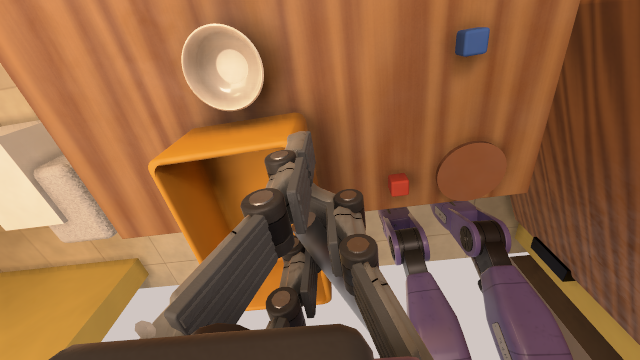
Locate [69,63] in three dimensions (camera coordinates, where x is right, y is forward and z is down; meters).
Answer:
(-0.263, 0.280, -0.122)

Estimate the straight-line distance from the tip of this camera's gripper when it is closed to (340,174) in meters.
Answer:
0.190

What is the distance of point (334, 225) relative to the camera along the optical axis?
116 millimetres

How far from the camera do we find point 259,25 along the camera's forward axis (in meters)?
0.260

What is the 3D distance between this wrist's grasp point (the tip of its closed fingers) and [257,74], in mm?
178

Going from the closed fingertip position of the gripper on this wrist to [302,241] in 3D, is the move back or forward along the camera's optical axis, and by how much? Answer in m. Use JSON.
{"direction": "back", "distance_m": 0.023}

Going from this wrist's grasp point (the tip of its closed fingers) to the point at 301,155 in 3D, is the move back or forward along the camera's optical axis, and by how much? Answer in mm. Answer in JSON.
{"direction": "back", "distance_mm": 28}

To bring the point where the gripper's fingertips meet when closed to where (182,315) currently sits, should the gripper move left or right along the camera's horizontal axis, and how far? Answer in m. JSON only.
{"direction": "left", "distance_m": 0.029}

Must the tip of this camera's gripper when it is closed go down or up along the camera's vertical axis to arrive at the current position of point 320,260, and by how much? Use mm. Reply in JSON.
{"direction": "down", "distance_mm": 29}

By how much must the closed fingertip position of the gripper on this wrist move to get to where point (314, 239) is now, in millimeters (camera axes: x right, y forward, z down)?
(-2, -25, 17)

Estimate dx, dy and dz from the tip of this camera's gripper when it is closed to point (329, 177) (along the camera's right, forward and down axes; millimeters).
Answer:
(13, 189, -16)

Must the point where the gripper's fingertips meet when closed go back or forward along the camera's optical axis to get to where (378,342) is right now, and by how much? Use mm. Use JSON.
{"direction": "back", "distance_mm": 72}

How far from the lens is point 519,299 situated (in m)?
0.567

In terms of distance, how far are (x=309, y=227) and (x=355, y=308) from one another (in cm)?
6.2

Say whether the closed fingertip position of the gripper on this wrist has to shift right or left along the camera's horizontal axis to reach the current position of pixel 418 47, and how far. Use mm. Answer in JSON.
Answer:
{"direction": "right", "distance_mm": 99}

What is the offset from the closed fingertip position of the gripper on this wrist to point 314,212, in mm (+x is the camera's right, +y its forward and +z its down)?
(-2, -12, 5)

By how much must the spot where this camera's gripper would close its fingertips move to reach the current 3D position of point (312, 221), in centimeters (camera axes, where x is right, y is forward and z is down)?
(-0.3, -2.5, 0.8)

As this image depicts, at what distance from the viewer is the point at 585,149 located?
617 mm
